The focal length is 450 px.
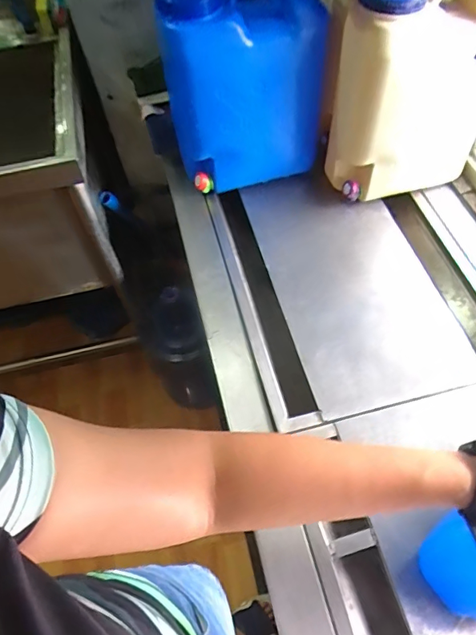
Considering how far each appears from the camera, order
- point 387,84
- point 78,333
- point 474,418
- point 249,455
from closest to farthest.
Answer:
point 249,455 → point 474,418 → point 387,84 → point 78,333

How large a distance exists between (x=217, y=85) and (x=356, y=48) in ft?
0.89

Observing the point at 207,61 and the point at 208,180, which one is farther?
the point at 208,180

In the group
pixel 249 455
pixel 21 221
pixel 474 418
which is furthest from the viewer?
pixel 21 221

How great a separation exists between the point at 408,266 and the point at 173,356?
64.2cm

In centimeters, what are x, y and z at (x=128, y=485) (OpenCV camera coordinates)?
(-6.6, 10.2, 26.8)

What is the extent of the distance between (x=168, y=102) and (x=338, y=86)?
39.4 cm

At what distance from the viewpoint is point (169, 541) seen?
12.71 inches

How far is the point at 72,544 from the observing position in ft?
0.81

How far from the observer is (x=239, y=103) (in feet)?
3.12

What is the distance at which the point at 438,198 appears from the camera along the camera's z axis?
3.474 feet

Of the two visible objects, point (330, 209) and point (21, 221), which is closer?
point (21, 221)

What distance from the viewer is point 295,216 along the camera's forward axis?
3.650 feet

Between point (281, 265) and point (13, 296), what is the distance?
2.205ft

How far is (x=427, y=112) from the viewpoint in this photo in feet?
3.02

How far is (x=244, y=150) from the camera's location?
105.5 centimetres

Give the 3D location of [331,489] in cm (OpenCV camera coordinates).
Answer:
(7.3, 13.4, 33.8)

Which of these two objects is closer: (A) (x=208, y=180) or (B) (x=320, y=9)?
(B) (x=320, y=9)

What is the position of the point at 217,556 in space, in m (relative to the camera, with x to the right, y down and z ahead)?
(-0.056, 0.663, 1.210)

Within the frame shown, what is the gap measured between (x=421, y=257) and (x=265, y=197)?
16.02 inches

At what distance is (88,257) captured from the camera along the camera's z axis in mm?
1096

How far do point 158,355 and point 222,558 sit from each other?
590 millimetres

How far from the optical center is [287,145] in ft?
3.53
